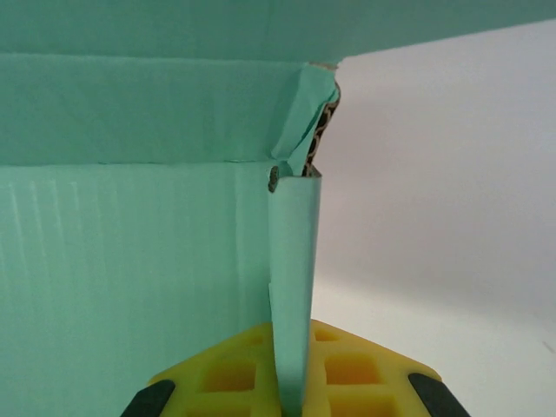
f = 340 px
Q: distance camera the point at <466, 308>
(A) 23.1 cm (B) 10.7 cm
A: (A) 23.1 cm
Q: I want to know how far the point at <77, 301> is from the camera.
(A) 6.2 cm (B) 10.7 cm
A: (B) 10.7 cm
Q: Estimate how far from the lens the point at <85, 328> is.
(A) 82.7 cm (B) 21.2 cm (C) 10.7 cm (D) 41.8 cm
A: (C) 10.7 cm
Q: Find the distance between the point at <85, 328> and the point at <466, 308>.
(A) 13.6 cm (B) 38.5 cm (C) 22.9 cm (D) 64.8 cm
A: (C) 22.9 cm
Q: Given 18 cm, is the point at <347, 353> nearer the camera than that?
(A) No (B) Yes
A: (B) Yes
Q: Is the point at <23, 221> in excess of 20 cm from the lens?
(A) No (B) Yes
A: (A) No
